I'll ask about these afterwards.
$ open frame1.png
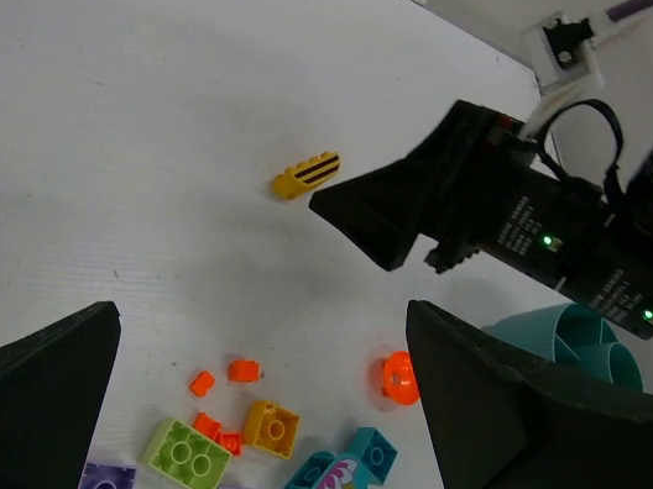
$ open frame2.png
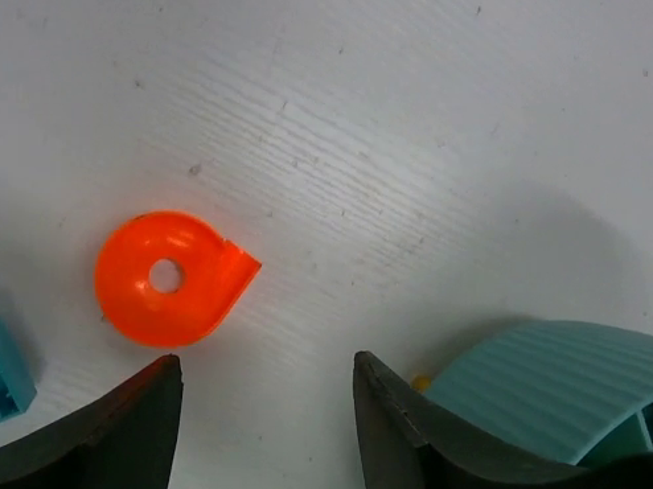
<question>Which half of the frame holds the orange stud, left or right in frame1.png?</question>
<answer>left</answer>
